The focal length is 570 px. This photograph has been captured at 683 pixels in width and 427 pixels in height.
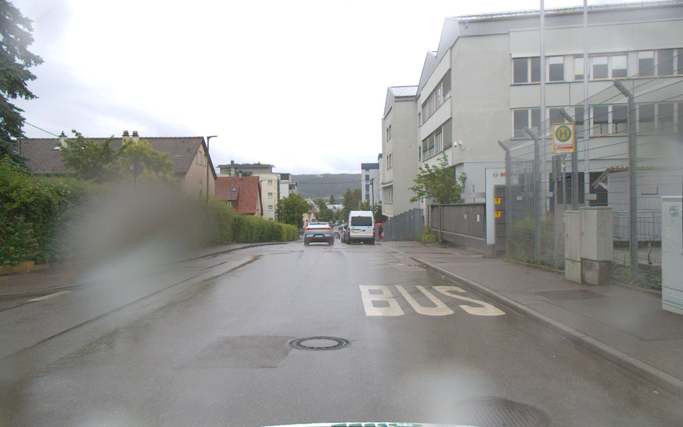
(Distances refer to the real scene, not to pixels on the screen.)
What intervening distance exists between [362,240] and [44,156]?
2724 centimetres

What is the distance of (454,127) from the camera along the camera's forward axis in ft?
133

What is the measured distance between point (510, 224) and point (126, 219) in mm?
13078

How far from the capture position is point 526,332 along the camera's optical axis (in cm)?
758

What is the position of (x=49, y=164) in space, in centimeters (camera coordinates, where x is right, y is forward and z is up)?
(-2361, 4552, 343)

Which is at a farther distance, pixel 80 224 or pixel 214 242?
pixel 214 242

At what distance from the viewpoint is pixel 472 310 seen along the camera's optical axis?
30.5ft

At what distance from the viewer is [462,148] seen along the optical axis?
38.1m

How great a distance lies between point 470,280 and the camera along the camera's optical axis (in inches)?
511

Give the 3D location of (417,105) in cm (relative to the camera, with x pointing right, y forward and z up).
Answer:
(760, 6234, 1083)

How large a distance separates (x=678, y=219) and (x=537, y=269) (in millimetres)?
6999

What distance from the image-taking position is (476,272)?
14.9 metres

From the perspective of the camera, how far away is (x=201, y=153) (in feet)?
166

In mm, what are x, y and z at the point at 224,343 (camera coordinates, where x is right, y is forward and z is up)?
(-1509, 7066, -1565)

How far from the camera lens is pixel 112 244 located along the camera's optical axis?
19342 mm

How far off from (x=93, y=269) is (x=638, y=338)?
48.3 ft

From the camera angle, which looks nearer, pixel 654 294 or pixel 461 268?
pixel 654 294

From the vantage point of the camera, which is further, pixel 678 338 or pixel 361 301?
pixel 361 301

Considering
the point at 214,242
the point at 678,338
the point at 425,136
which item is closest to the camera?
the point at 678,338

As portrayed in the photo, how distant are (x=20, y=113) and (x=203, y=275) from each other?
6815mm

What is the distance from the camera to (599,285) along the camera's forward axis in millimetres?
10739

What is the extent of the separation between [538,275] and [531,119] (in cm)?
3163

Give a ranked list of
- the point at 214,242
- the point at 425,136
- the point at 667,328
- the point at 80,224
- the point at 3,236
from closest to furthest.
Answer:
the point at 667,328 < the point at 3,236 < the point at 80,224 < the point at 214,242 < the point at 425,136
